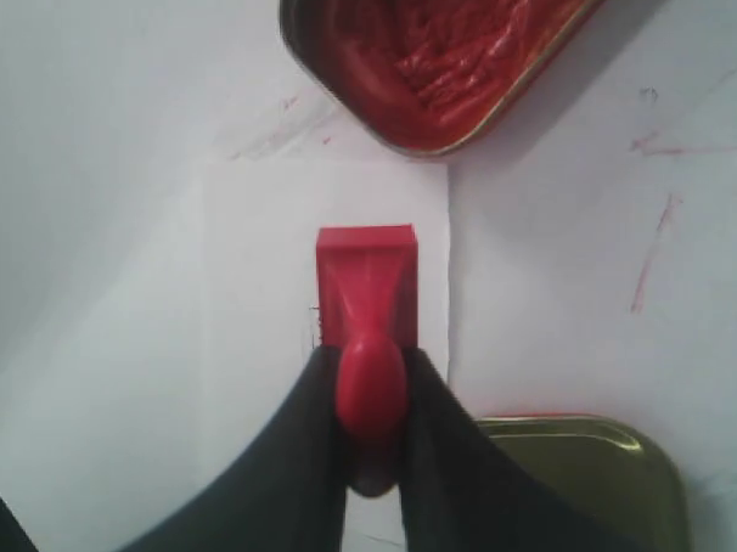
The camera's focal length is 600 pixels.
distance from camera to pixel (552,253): 19.6 centimetres
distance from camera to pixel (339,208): 21.8 centimetres
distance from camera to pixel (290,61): 21.8 centimetres
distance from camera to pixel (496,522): 6.5 centimetres
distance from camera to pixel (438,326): 21.1 centimetres
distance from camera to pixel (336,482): 10.5 centimetres
